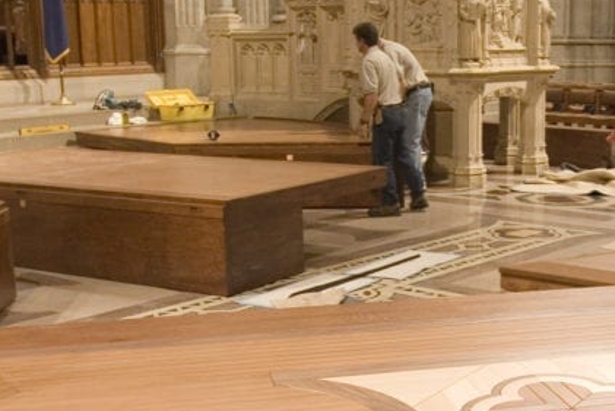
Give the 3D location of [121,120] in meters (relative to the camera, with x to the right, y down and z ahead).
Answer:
(-1.64, -0.75, 10.48)

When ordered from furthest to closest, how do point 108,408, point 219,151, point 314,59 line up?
point 314,59 → point 219,151 → point 108,408

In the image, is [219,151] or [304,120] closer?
[219,151]

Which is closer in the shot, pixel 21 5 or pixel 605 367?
pixel 605 367

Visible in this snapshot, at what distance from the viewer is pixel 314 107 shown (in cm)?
1083

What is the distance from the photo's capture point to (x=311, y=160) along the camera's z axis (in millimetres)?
8914

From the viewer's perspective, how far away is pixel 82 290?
256 inches

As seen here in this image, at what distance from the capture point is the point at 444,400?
8.55 feet

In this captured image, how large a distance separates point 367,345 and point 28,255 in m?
4.38

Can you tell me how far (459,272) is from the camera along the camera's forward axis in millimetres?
6501

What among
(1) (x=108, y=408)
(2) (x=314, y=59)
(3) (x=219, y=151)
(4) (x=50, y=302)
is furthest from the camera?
(2) (x=314, y=59)

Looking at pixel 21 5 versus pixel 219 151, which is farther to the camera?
pixel 21 5

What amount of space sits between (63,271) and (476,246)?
2.58 m

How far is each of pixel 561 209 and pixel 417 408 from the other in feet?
21.3

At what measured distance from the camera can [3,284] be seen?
6.06 m

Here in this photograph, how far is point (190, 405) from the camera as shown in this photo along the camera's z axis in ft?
8.66

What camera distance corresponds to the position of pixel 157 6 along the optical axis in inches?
480

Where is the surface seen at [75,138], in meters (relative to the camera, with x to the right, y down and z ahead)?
(-1.95, -0.56, 9.99)

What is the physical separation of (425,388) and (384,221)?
5.72 meters

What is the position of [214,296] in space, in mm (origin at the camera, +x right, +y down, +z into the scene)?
(-503, 498, 6208)

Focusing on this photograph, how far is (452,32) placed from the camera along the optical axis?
31.4 feet

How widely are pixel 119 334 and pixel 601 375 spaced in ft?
4.50

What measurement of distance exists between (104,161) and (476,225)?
103 inches
